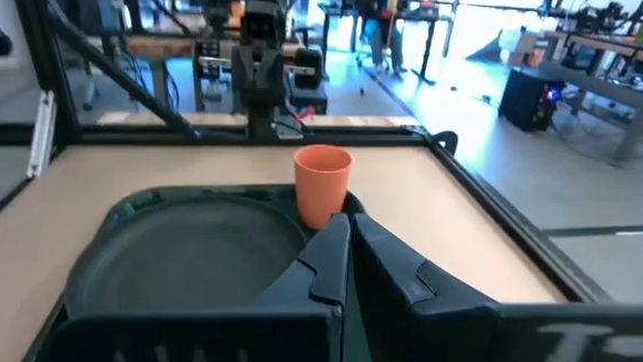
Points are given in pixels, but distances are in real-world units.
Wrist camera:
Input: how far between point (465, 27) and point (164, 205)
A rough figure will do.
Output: ~484 centimeters.
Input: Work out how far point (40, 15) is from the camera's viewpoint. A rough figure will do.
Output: ~59 centimeters.
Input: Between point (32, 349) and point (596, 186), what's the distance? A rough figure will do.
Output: ~316 centimeters.
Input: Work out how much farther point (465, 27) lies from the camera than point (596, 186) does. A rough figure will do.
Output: ~191 centimeters.
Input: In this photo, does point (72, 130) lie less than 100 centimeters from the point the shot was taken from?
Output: Yep.
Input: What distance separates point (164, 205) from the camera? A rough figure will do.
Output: ~56 centimeters.
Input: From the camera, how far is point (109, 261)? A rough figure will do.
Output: ~45 centimeters.
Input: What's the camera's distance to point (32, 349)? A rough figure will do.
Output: ~37 centimeters.
